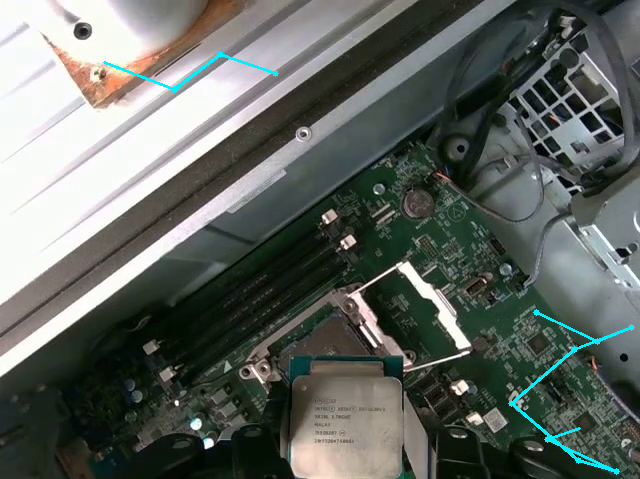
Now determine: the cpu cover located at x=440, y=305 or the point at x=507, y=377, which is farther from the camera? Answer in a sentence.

Of the cpu cover located at x=440, y=305 and the point at x=507, y=377, the more remote from the camera is the point at x=507, y=377.

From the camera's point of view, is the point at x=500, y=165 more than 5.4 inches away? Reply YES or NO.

YES

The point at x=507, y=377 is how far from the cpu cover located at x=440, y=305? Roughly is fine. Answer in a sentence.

distance from the cpu cover located at x=440, y=305 to the point at x=507, y=377 is roughly 4 inches

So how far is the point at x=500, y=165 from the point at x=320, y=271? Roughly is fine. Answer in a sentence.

From the point at x=500, y=165 to the point at x=320, y=271 it is 6 inches.

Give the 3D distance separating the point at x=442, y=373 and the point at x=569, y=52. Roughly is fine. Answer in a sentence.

The distance from the point at x=442, y=373 to the point at x=569, y=52 is 8 inches.

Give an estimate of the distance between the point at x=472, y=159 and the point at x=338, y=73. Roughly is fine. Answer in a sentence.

The estimated distance from the point at x=338, y=73 to the point at x=472, y=159 is 8 inches.

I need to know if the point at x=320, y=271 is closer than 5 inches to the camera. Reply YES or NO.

NO

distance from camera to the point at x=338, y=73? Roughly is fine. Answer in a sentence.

The camera is separated from the point at x=338, y=73 by 5 inches.

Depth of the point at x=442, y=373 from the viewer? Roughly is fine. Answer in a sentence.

In camera coordinates, the point at x=442, y=373 has a depth of 10 inches.

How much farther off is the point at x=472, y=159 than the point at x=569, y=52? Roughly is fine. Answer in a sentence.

How much farther the point at x=472, y=159 is than the point at x=569, y=52 from the camera: 3 inches.

